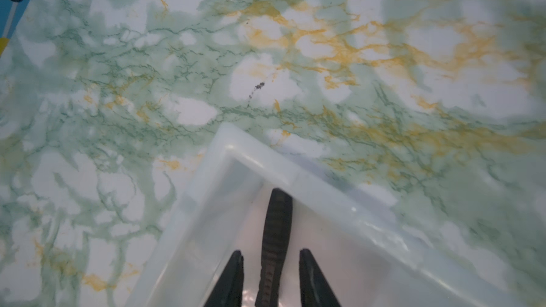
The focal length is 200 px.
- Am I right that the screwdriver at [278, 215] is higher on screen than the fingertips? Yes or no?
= yes
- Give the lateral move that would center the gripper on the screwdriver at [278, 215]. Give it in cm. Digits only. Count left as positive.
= -1.0
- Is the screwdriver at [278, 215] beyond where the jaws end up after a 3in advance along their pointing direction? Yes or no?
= no
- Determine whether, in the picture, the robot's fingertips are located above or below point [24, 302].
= above
